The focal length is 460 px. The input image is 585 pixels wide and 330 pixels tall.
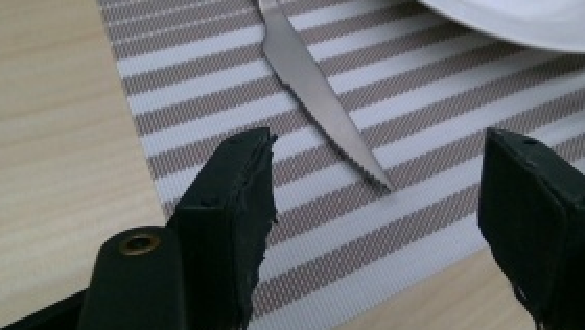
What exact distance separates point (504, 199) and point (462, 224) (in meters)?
0.108

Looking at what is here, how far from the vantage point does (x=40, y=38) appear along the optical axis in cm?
22.7

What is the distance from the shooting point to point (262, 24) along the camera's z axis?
239mm

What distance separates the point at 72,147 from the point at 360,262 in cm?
12.9

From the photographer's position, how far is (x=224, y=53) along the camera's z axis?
0.228m

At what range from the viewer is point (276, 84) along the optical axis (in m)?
0.221

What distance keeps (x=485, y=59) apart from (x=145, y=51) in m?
0.177

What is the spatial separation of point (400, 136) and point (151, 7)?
0.145m

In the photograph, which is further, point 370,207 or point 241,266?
point 370,207

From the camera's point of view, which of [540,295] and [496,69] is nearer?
[540,295]

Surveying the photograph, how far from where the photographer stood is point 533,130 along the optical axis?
0.706 ft

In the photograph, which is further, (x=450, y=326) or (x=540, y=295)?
(x=450, y=326)

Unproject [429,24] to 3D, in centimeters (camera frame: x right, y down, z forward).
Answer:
(7.8, -8.0, 24.6)

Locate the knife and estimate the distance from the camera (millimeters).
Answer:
(301, 63), 224 millimeters

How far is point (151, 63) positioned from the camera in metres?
0.223

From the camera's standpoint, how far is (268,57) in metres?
0.225

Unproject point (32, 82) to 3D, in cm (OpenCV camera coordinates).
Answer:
(-11.6, -3.7, 21.5)

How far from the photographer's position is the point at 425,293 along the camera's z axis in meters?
0.176
